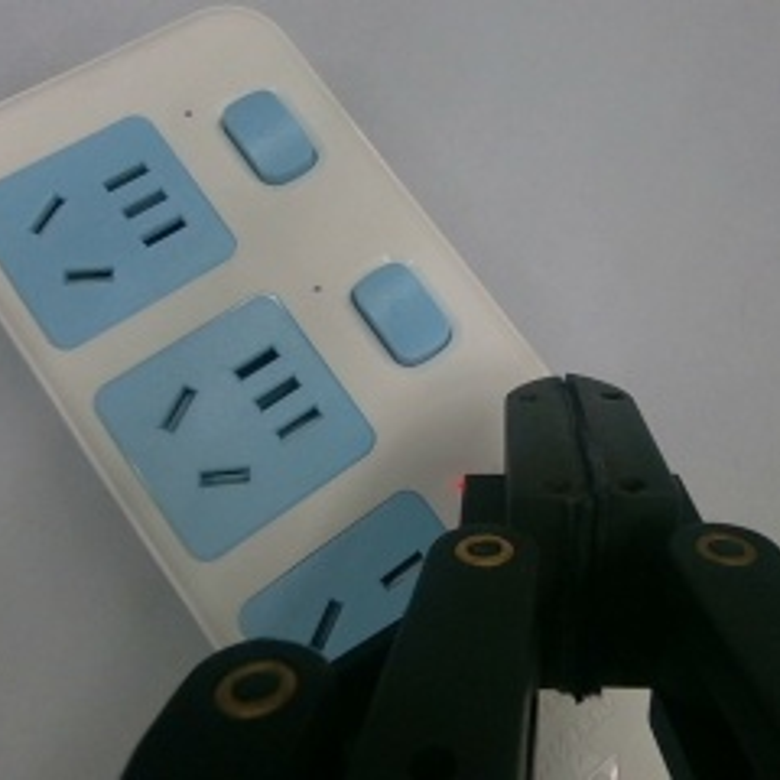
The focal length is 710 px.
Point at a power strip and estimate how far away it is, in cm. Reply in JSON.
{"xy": [281, 355], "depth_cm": 12.1}
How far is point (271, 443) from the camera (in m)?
0.117
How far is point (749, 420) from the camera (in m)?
0.160
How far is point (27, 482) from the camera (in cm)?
13.7
